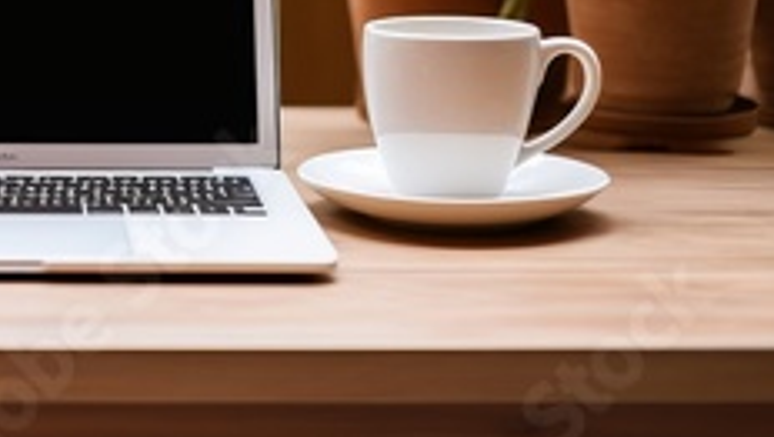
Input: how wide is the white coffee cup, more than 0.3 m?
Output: no
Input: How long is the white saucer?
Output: That's around 0.15 m.
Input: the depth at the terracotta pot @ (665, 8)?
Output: The terracotta pot @ (665, 8) sits about 1.60 m away.
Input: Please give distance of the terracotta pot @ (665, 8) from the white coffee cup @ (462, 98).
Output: About 0.23 m apart.
